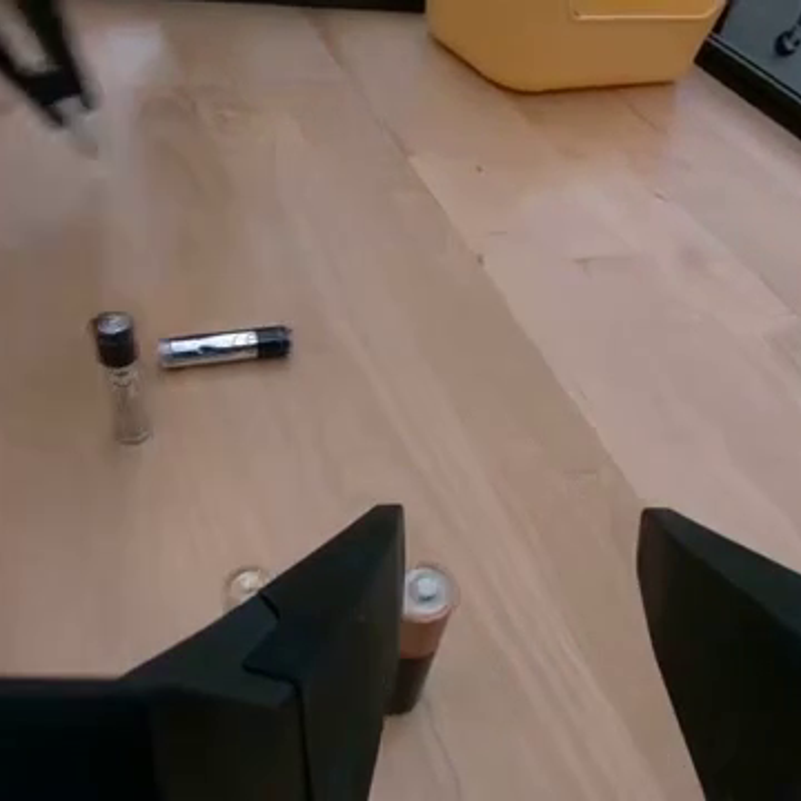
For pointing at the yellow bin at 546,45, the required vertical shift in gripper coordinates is up.
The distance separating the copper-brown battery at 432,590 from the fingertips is 4.4 centimeters.
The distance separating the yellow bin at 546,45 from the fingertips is 40.3 centimeters.
